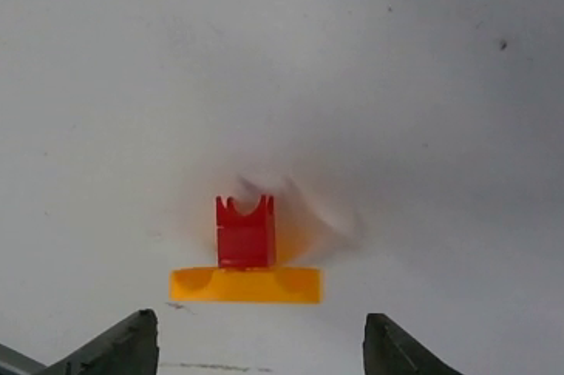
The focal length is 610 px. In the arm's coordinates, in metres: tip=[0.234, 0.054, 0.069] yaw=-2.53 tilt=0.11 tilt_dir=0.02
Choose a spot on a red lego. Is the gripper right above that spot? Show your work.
Red lego: at (244, 236)
Going straight down, the gripper lands at: (282, 165)
Offset right in the image ≈ -0.010 m
Offset up in the image ≈ -0.014 m
Image right, in the arm's axes = (cos(yaw), sin(yaw)) = (cos(-2.53), sin(-2.53)) = (-0.819, -0.574)
Image up, in the arm's axes = (-sin(yaw), cos(yaw)) = (0.574, -0.819)
Move = offset right × image right + offset up × image up = -0.010 × (-0.819, -0.574) + (-0.014) × (0.574, -0.819) = (0.000, 0.017) m
New position = tip + move = (0.234, 0.054) + (0.000, 0.017) = (0.234, 0.071) m
Distance to move = √(0.000² + 0.017²) = 0.017 m
Lined up (within 0.02 m)? 0.017 < 0.02, so yes
